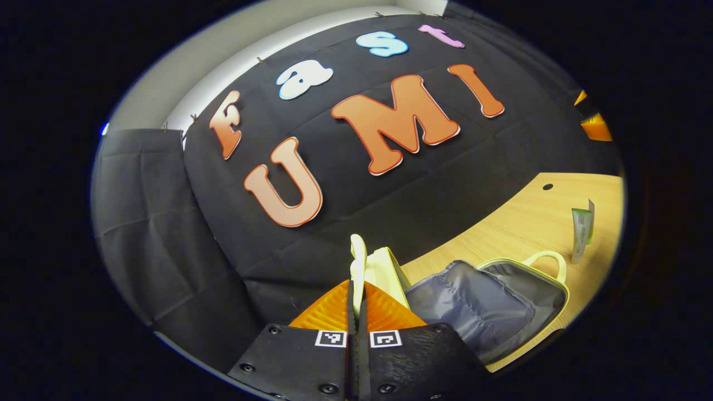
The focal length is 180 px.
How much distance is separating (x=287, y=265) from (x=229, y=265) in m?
0.35

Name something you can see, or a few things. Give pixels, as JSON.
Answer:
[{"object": "case", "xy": [504, 303]}, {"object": "table", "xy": [518, 228]}]

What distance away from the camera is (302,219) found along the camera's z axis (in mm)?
650

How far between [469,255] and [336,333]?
601 mm

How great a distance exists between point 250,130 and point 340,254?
691 mm

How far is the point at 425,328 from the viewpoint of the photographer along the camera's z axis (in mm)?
61

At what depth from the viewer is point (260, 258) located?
701 millimetres

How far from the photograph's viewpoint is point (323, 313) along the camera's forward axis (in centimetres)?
8.6

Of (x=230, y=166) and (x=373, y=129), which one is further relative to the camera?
(x=230, y=166)

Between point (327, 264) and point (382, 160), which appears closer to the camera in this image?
point (382, 160)

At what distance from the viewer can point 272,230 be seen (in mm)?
676

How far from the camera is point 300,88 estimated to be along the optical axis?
0.53 meters

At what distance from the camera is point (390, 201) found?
615mm

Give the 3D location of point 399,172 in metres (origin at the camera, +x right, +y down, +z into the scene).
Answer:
(0.143, -0.117, 0.582)

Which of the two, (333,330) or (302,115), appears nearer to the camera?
(333,330)

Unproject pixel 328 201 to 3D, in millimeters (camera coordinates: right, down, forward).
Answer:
(-99, -9, 628)

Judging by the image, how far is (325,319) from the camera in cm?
8.0

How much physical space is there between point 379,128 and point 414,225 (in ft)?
1.36
